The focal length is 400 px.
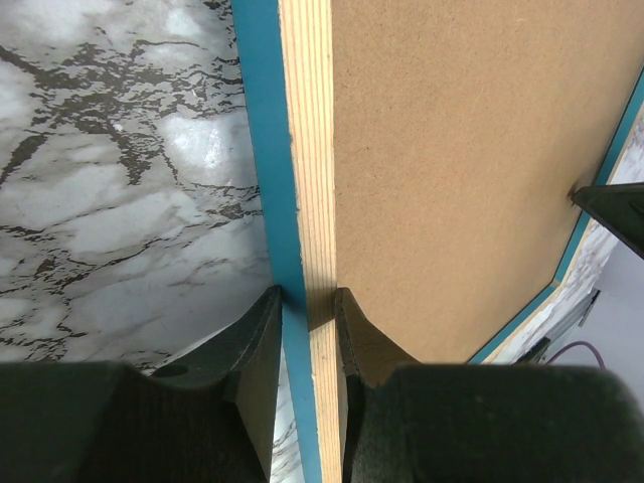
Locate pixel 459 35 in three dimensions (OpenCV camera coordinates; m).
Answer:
(0.050, -0.079, 0.147)

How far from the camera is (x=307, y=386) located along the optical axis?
172 millimetres

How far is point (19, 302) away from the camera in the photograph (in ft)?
0.31

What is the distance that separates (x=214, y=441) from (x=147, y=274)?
0.224 feet

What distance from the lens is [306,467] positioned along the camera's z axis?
0.23 meters

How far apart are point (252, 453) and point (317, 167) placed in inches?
2.98

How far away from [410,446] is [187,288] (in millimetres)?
106

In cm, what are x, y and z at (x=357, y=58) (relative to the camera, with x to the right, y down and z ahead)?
(1.0, -5.7, 12.0)

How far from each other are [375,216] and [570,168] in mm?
212

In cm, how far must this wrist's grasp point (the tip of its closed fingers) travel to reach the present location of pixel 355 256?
2.9

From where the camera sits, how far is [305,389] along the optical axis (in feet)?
0.57

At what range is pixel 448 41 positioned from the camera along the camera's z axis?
14.4cm

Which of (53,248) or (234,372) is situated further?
(53,248)

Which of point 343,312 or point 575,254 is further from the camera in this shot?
point 575,254

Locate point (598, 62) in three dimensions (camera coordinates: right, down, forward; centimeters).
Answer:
(16.9, -11.4, 24.1)

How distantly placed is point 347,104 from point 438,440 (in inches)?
4.44

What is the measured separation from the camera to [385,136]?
0.476 feet

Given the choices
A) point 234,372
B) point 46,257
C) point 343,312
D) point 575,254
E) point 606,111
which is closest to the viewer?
point 234,372

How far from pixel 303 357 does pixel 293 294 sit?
0.03 metres

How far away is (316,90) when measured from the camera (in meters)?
0.10

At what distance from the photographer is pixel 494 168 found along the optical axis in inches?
8.37

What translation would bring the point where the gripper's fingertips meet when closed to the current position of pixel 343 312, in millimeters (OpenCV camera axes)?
(12, 0, -34)

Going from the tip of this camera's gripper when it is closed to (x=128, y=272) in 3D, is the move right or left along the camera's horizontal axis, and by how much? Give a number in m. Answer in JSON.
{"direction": "left", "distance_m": 0.048}

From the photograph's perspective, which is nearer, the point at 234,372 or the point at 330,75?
the point at 234,372

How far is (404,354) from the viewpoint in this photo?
0.276 ft

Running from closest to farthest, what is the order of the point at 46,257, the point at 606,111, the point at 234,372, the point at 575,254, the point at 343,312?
the point at 234,372
the point at 46,257
the point at 343,312
the point at 606,111
the point at 575,254

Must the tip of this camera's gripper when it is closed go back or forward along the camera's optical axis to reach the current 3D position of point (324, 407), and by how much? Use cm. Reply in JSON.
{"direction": "forward", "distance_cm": 3.2}
